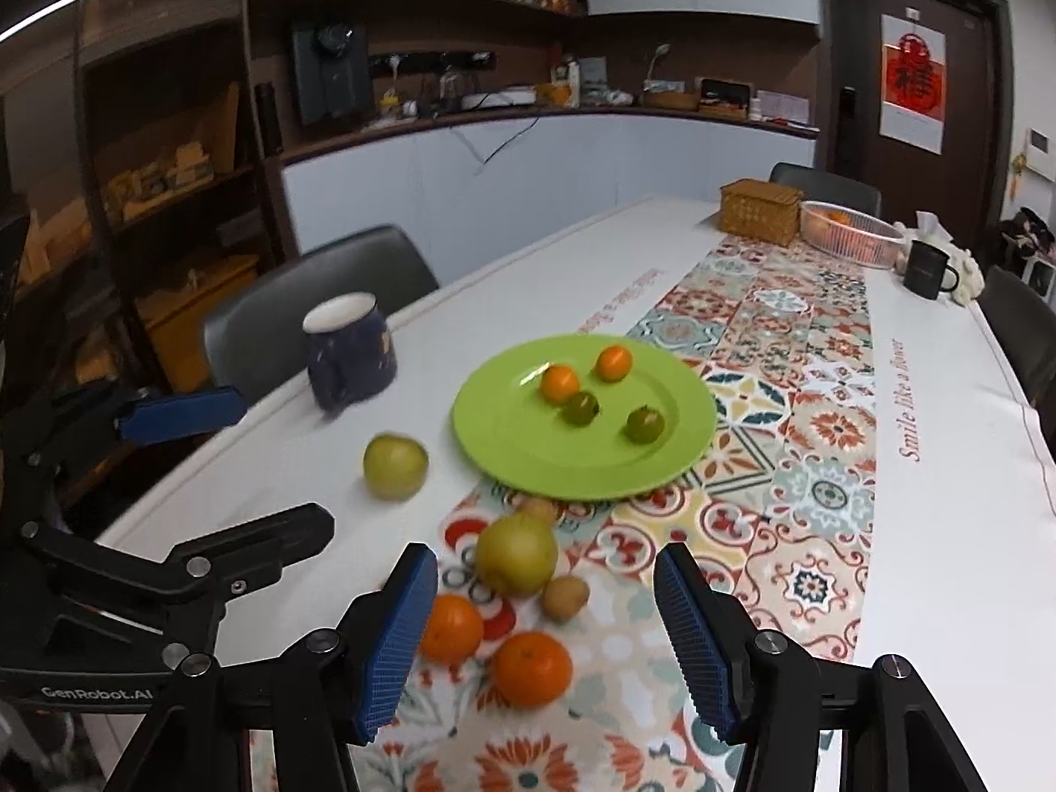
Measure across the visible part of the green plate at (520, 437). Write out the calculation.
Actual size ≈ 21.5 cm
Edges: (452, 417), (715, 417)
Size in the image = 715 - 452 = 263 px
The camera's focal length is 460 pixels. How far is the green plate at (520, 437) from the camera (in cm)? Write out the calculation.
Depth = focal length × actual size / size in the image = 460 × 21.5 / 263 = 37.6 cm
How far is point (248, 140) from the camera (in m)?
0.742
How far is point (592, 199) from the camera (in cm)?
176.9
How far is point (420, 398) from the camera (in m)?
0.433
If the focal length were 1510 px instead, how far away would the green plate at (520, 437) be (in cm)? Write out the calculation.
Depth = focal length × actual size / size in the image = 1510 × 21.5 / 263 = 123.4 cm
